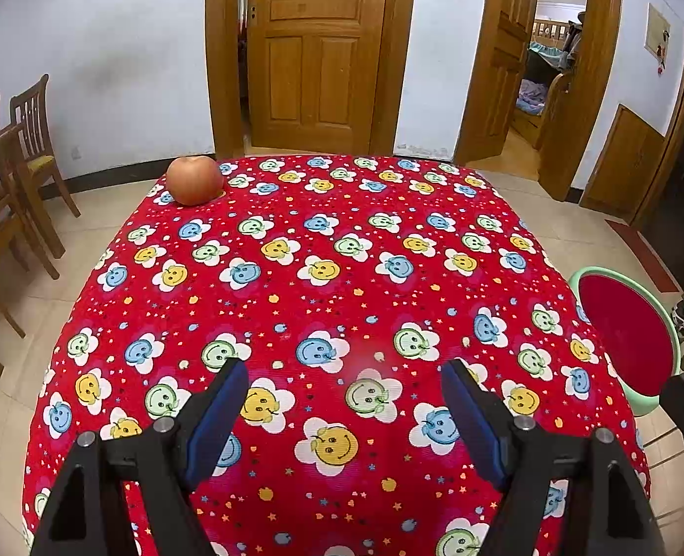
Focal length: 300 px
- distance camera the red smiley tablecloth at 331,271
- Approximately 28.2 cm
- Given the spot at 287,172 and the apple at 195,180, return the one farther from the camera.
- The spot at 287,172
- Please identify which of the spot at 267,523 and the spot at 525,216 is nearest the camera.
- The spot at 267,523
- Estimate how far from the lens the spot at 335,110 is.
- Approximately 158.1 cm
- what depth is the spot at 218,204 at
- Approximately 35.0 cm
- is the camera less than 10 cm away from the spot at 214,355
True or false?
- False
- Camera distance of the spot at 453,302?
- Approximately 26.1 cm
